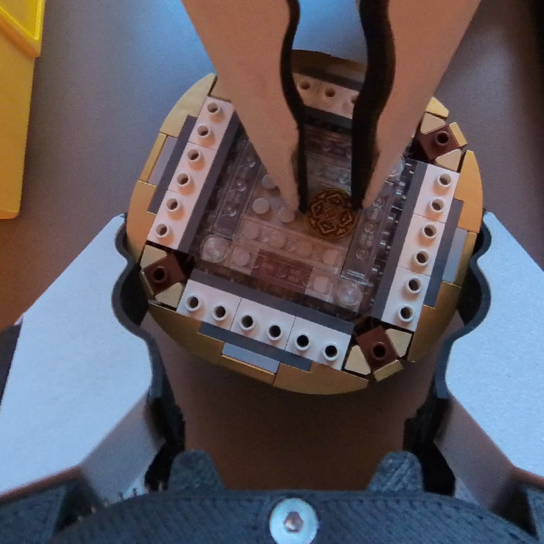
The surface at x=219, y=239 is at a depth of 0.116 meters.
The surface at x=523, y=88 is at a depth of 0.156 meters.
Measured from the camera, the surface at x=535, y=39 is 0.158 meters away.
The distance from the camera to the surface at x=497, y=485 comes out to 0.061 meters.
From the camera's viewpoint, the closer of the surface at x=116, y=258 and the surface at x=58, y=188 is the surface at x=116, y=258.
